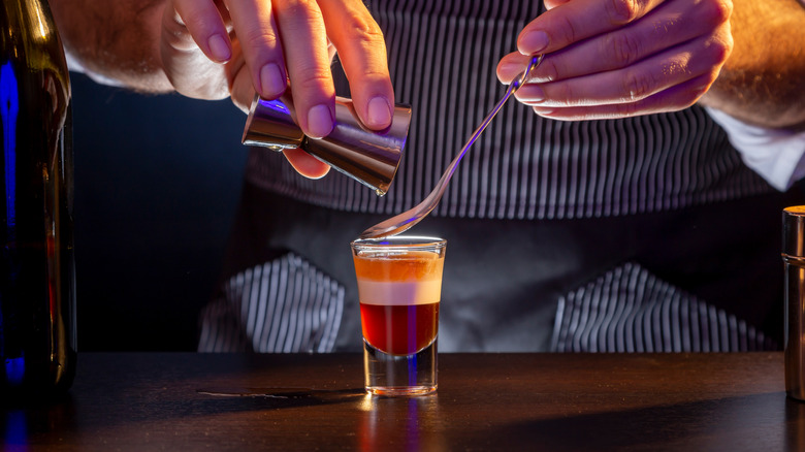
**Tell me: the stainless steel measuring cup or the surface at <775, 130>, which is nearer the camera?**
stainless steel measuring cup

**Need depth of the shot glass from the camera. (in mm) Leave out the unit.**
626

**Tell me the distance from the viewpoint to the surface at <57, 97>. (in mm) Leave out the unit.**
624

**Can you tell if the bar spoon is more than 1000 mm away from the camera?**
no

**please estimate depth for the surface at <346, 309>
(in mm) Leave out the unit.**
975

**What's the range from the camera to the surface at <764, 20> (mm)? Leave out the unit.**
928

